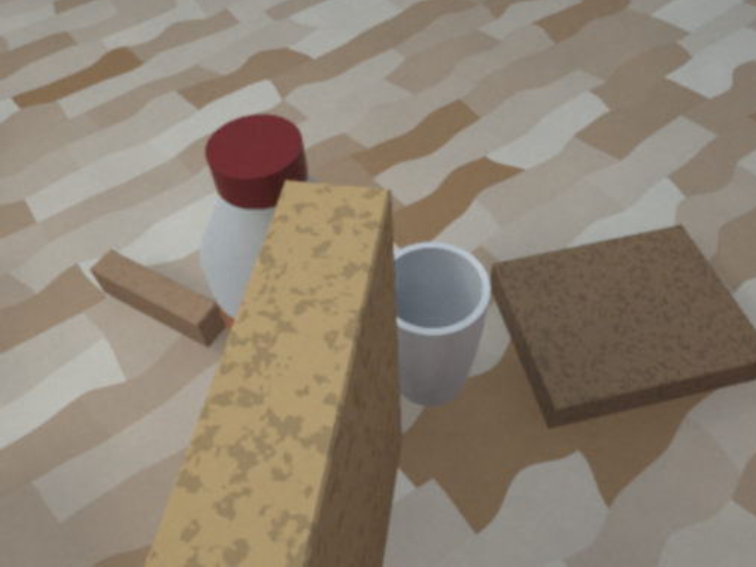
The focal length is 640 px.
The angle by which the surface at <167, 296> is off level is 0°.
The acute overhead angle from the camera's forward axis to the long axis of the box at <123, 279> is 56°.
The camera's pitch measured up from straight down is 37°.
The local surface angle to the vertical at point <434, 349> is 1°.
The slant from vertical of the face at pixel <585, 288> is 90°.
